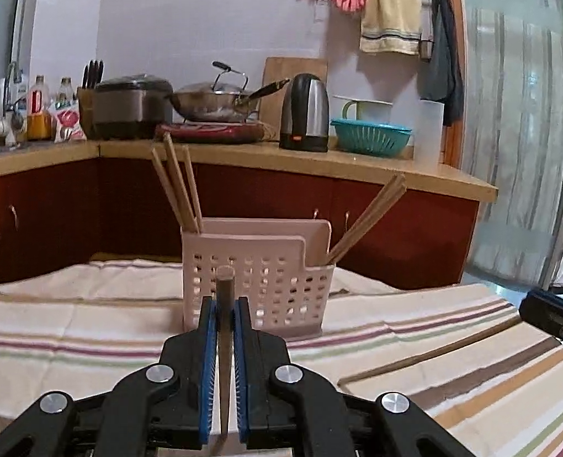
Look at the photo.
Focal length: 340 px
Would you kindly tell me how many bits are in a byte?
Eight bits
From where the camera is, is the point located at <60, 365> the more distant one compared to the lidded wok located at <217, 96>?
nope
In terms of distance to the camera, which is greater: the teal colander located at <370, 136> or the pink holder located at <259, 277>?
teal colander
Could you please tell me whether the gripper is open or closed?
Closed around a wooden stick
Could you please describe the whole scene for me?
A dark gripper is in front of a striped cloth, on which a pale perforated holder contains several slender wooden sticks. Behind it, a wooden-topped counter with dark red cabinets holds a kettle, a pan, a cooker and a teal basket. Some cloths hang on the right, near a light curtain.
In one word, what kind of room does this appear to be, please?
Kitchen
